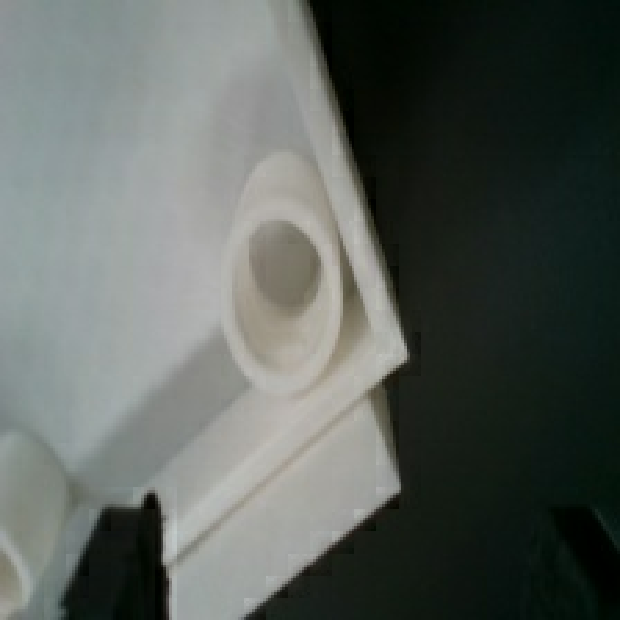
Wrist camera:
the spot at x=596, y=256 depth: 141 mm.
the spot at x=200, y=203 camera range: 136 mm.
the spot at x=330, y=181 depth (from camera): 105 mm.
